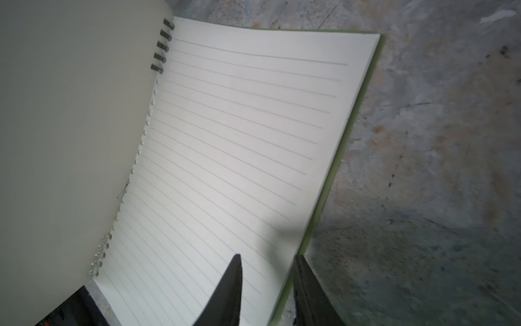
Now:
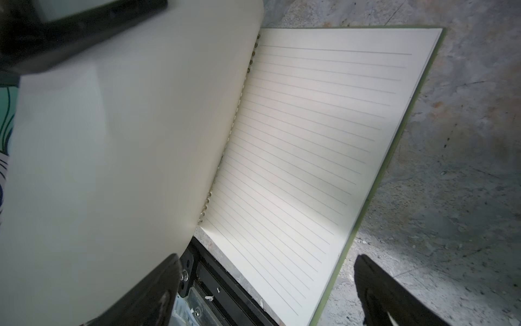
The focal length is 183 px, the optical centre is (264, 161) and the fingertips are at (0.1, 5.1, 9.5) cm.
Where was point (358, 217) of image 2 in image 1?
[287, 281]
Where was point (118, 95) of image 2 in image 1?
out of view
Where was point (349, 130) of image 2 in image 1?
[277, 158]
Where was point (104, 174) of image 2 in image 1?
out of view
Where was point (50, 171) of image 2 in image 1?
out of view
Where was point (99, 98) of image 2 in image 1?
out of view
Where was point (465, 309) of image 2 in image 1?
out of view
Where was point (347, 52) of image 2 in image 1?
[277, 59]
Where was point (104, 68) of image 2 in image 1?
out of view
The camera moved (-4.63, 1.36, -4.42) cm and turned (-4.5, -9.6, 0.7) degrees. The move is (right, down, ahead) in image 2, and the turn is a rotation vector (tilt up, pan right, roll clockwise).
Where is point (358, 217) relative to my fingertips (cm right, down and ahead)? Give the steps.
Match in image 1: (287, 281)
Lens distortion: small
Corrected for the turn = (287, 281) rotated by (4.5, 9.6, -0.7) degrees = (319, 265)
Parallax in y = 265 − 217 = 48 px
Pixels from centre = 265 − 161 = 104 px
Depth = (focal length × move down − pixels from centre × move ahead) ÷ parallax = (183 × 1.36 − 104 × (-4.42)) ÷ 48 = (248.88 − (-459.68)) ÷ 48 = 708.56 ÷ 48 = 14.8 cm
Right of the camera ≈ 7.6 cm
Down from the camera ≈ 4.2 cm
From the fingertips = (right, down, depth) − fingertips = (7.6, 4.2, 14.8) − (0.1, 5.1, 9.5) = (7.5, -0.9, 5.3) cm
Would the fingertips close on that exact spot? no
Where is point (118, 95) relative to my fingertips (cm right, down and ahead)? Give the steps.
Match in image 1: out of view, so can't triangulate
Estimated depth ≈ 10.4 cm
Right of the camera ≈ -8.3 cm
Down from the camera ≈ -3.5 cm
From the fingertips = (right, down, depth) − fingertips = (-8.3, -3.5, 10.4) − (0.1, 5.1, 9.5) = (-8.4, -8.6, 0.9) cm
Would the fingertips close on that exact spot? no
